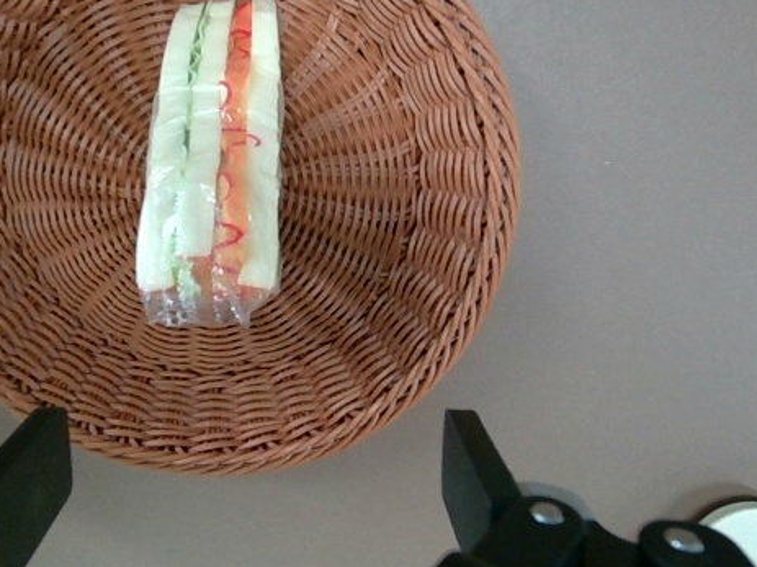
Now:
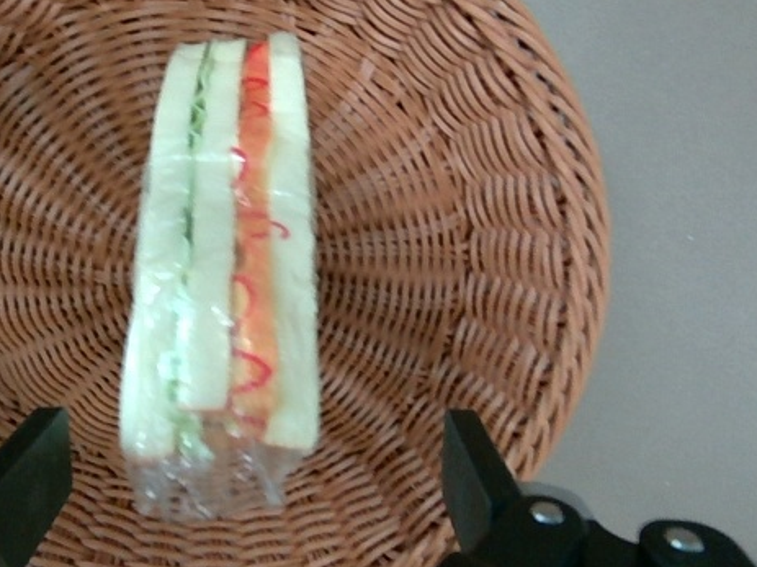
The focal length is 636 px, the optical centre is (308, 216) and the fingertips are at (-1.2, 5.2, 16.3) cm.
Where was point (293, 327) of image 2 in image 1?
[259, 204]
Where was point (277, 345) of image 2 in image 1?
[247, 216]
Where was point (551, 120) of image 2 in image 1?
[470, 59]
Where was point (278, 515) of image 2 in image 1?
[267, 390]
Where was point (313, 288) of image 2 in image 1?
[277, 181]
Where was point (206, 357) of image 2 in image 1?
[196, 222]
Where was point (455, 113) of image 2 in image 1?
[402, 57]
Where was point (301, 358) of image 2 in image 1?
[265, 226]
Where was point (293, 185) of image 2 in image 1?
[266, 108]
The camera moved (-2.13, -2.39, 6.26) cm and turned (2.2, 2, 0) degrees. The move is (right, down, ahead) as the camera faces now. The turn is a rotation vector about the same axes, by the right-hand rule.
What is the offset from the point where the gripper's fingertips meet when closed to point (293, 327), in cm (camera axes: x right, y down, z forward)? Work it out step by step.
Match in image 1: (259, 204)
Lens distortion: small
Without the rotation = (259, 204) rotated by (-2.2, -2, 0) degrees = (237, 228)
Shift in y = 228 - 327 = -99 px
Pixels from centre = 228 - 216 = 12 px
Depth = (focal length × move down - pixels from centre × move ahead) / shift = (636 × (-2.39) - 12 × 6.26) / (-99) = (-1520.04 - 75.12) / (-99) = -1595.16 / (-99) = 16.1 cm
Right of the camera = (x - centre x) × depth / focal length = (293 - 308) × 16.1 / 636 = -0.4 cm
Down from the camera = (y - centre y) × depth / focal length = (327 - 216) × 16.1 / 636 = 2.8 cm
Offset = (right, down, depth) - fingertips = (-0.4, 2.8, 16.1) - (-1.2, 5.2, 16.3) = (0.8, -2.4, -0.2) cm
If I closed now, would that point be between the fingertips? no
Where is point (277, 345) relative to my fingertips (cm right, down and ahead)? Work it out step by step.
Match in image 1: (247, 216)
Lens distortion: small
Without the rotation = (247, 216) rotated by (-2.2, -2, 0) degrees = (224, 240)
Shift in y = 240 - 345 = -105 px
Pixels from centre = 240 - 216 = 24 px
Depth = (focal length × move down - pixels from centre × move ahead) / shift = (636 × (-2.39) - 24 × 6.26) / (-105) = (-1520.04 - 150.24) / (-105) = -1670.28 / (-105) = 15.9 cm
Right of the camera = (x - centre x) × depth / focal length = (277 - 308) × 15.9 / 636 = -0.8 cm
Down from the camera = (y - centre y) × depth / focal length = (345 - 216) × 15.9 / 636 = 3.2 cm
Offset = (right, down, depth) - fingertips = (-0.8, 3.2, 15.9) - (-1.2, 5.2, 16.3) = (0.4, -2.0, -0.4) cm
If I closed now, would that point be between the fingertips? no
